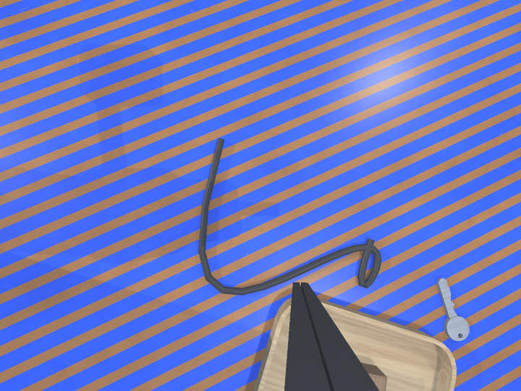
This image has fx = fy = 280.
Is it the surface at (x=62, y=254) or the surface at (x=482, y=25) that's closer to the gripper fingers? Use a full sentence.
Comparing the surface at (x=62, y=254) with the surface at (x=482, y=25), the fingertips are nearer to the surface at (x=62, y=254).

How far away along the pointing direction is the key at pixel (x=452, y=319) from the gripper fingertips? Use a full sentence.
For the fingertips to be even with the key at pixel (x=452, y=319), the arm must advance 8.2 centimeters.

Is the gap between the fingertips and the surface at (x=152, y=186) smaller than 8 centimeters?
no

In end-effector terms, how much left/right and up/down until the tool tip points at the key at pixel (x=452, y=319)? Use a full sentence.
The planar move that aligns the end effector with the key at pixel (x=452, y=319) is 14.6 centimeters to the right and 9.4 centimeters down.

